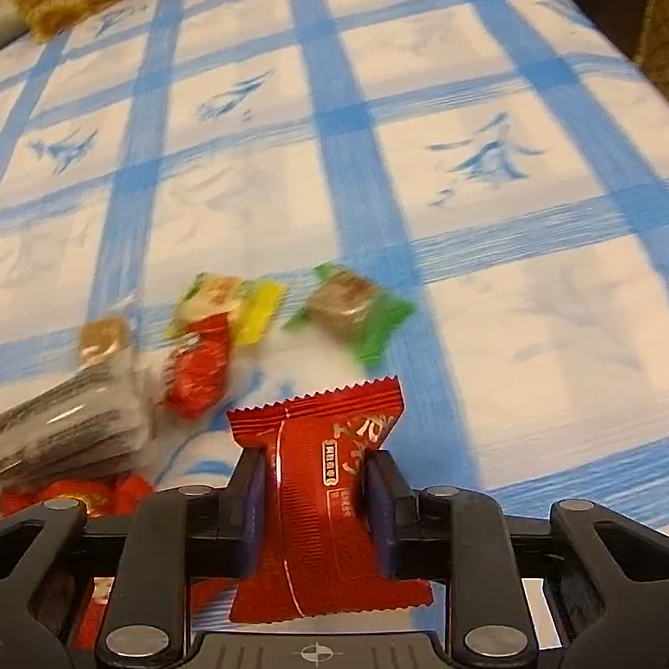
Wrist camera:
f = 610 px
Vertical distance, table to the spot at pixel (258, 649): 0.12 m
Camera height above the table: 0.18 m
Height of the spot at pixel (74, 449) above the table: 0.02 m
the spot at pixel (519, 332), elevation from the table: 0.00 m
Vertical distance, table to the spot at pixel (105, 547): 0.10 m
